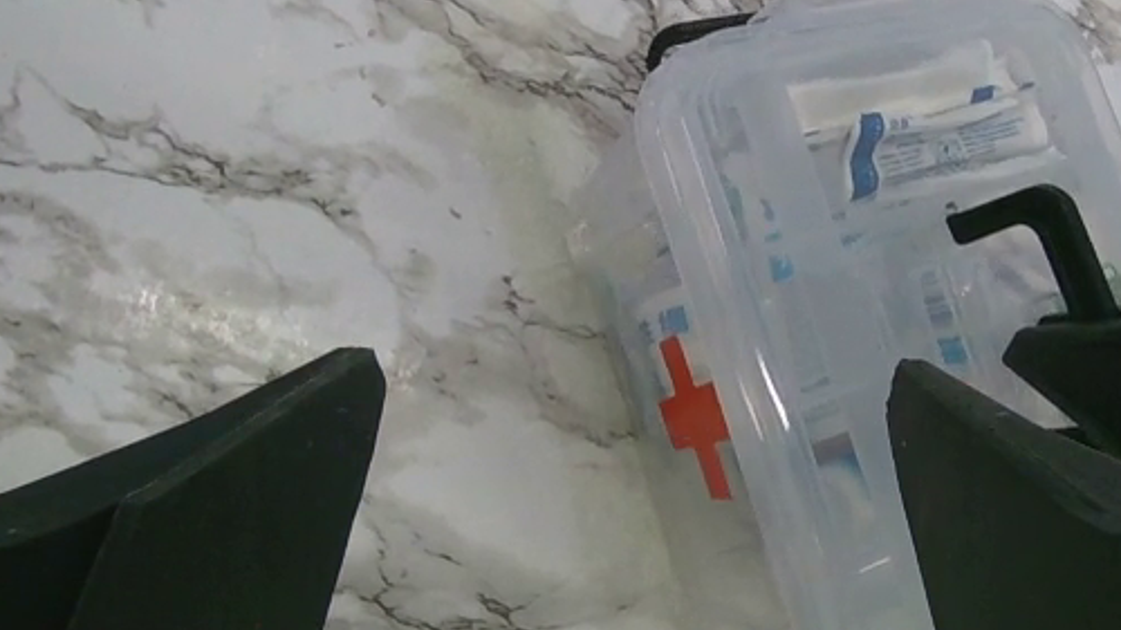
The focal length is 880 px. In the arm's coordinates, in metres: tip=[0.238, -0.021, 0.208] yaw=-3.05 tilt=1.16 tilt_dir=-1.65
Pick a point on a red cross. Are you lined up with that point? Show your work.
Red cross: pixel (693, 418)
Spot straight below the gripper: (461, 445)
Error right in the image ≈ 0.071 m
Error up in the image ≈ 0.008 m
Image right, in the arm's axes = (cos(yaw), sin(yaw)) = (cos(-3.05), sin(-3.05)) = (-0.996, -0.091)
Image up, in the arm's axes = (-sin(yaw), cos(yaw)) = (0.091, -0.996)
Move = error right · image right + error up · image up = 0.071 · (-0.996, -0.091) + 0.008 · (0.091, -0.996) = (-0.070, -0.014) m
New position = tip + move = (0.238, -0.021) + (-0.070, -0.014) = (0.168, -0.035) m
Distance to move = √((-0.070)² + (-0.014)²) = 0.071 m
Lined up (within 0.02 m)? 0.071 ≥ 0.02, so no
